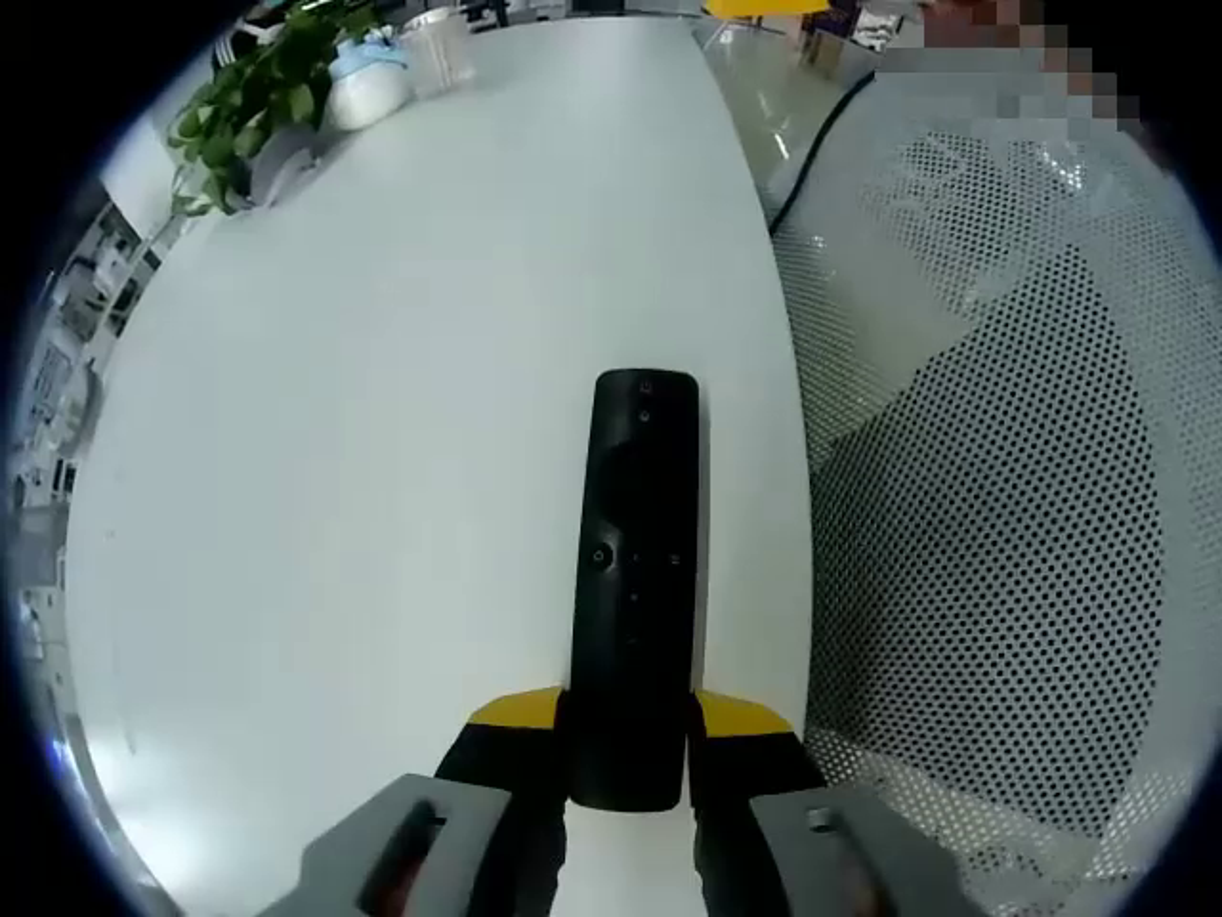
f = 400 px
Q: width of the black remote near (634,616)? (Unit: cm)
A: 3
